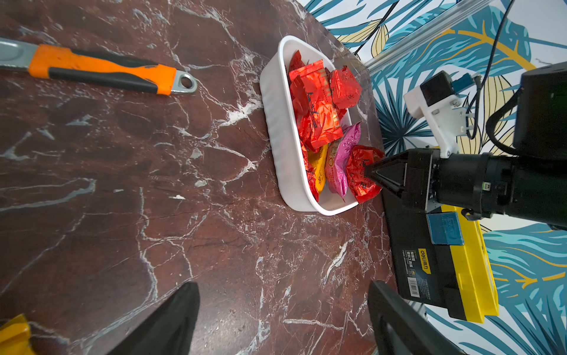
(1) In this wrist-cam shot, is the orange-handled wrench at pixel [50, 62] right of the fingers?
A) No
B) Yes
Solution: A
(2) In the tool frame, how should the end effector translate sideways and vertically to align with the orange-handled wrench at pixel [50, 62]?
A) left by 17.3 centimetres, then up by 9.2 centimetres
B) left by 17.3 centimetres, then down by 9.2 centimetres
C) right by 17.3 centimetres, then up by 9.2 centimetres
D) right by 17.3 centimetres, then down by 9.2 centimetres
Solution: A
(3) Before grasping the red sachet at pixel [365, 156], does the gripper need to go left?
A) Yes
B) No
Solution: B
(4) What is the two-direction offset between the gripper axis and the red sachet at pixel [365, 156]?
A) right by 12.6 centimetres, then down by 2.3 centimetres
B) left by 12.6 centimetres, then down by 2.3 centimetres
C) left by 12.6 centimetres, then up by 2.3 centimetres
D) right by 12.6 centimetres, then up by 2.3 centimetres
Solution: A
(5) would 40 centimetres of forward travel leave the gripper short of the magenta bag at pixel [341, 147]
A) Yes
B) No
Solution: B
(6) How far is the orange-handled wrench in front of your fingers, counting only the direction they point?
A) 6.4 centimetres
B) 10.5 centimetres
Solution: B
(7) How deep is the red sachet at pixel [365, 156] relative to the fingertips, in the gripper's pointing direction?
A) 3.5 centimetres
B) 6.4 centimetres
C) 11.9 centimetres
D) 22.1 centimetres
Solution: D
